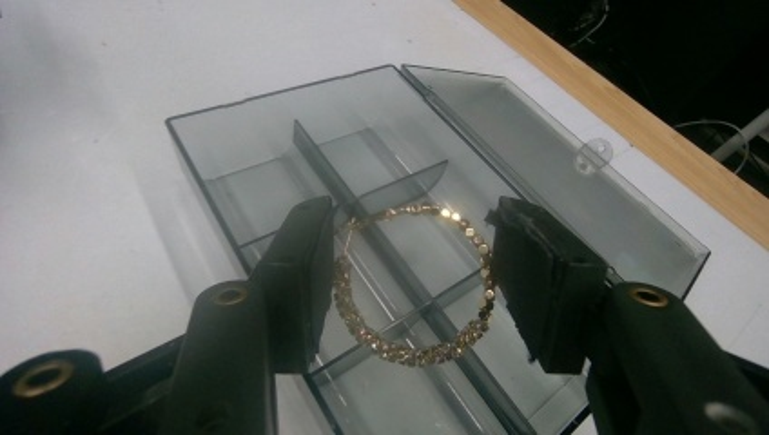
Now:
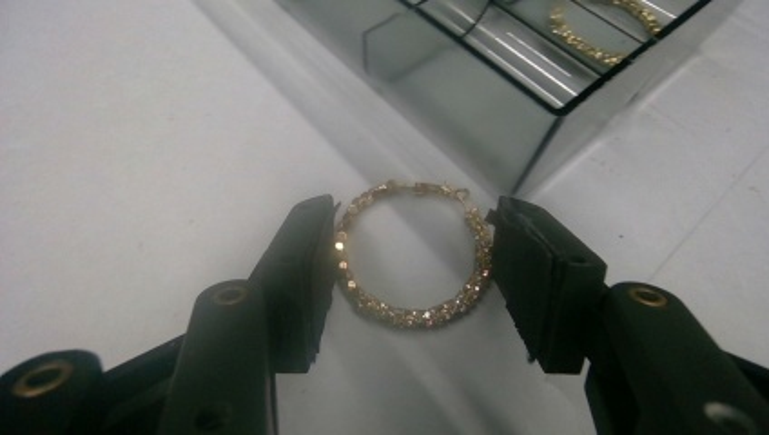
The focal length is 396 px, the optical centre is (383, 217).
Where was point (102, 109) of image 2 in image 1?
hidden
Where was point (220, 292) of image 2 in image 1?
on the gripper
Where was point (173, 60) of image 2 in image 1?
[132, 324]
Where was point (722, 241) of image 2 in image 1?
out of view
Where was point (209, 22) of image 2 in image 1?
[176, 281]
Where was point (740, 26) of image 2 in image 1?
hidden
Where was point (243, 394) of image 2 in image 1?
on the gripper
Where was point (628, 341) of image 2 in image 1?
on the gripper
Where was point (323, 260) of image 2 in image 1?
on the gripper
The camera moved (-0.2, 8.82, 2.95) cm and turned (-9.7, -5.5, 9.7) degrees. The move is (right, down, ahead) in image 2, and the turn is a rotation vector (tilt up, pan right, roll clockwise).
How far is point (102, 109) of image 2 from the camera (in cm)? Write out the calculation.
Match in image 1: hidden, so can't triangulate
Depth ≈ 13.3 cm
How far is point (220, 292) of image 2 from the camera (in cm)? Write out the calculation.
Match in image 1: it moves with the camera, so can't triangulate
Depth ≈ 6.7 cm
